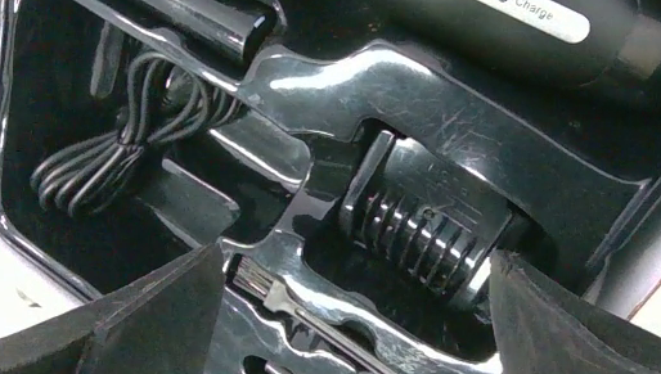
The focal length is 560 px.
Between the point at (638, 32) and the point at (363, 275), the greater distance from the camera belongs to the point at (363, 275).
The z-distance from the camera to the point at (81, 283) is 22.0 centimetres.
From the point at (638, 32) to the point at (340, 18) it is 7.2 centimetres.
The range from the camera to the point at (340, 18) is 14.7 centimetres.
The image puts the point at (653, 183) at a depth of 11.6 centimetres.
